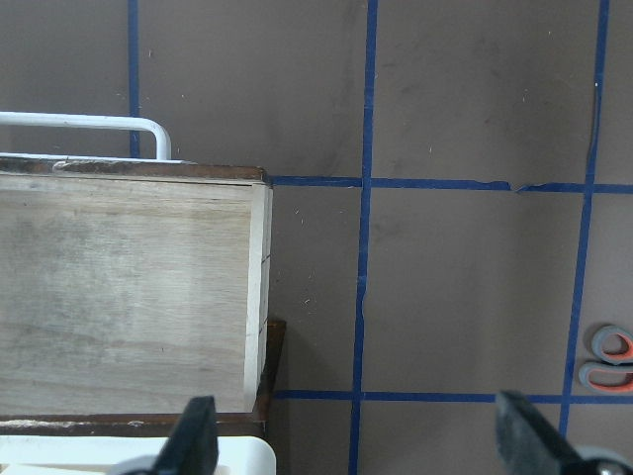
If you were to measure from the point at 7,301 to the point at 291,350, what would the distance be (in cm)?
27.3

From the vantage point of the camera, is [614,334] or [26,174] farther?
[614,334]

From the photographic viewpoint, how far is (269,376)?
36.0 cm

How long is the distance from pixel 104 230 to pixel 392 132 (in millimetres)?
293

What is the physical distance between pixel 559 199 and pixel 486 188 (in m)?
0.080

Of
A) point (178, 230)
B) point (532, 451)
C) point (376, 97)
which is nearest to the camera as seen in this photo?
point (532, 451)

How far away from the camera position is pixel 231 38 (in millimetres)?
468

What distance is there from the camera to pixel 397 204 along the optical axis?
0.491 m

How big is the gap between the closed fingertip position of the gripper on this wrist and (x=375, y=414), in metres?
0.390

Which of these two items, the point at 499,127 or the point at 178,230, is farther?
the point at 499,127

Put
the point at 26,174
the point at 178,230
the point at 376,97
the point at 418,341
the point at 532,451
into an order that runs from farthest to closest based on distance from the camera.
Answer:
the point at 418,341 > the point at 376,97 > the point at 178,230 > the point at 26,174 > the point at 532,451

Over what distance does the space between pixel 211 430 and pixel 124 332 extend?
26.9 centimetres

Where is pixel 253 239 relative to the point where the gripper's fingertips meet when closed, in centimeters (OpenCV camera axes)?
(-5.8, -5.7, 16.9)

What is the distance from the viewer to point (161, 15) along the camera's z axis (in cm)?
46.5

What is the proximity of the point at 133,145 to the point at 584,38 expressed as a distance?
0.481 meters

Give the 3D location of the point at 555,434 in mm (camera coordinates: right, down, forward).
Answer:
(60, 50, 116)

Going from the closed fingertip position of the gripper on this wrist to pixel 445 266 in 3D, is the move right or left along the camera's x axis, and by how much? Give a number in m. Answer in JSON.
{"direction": "right", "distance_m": 0.127}

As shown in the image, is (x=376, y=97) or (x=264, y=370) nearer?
(x=264, y=370)

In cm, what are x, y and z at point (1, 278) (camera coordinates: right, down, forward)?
(-25.8, 3.2, 37.2)

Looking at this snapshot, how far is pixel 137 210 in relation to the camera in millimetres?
372

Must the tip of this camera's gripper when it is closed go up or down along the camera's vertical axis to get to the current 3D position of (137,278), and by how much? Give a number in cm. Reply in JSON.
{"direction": "up", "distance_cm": 2.5}

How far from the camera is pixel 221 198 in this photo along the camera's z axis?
1.188 feet

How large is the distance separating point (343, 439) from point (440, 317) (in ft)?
0.587

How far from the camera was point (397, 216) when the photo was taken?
1.616 feet

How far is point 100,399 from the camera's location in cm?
37.9

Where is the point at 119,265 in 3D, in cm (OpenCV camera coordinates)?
(-16.2, 2.2, 37.4)

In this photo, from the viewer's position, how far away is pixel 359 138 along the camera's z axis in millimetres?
482
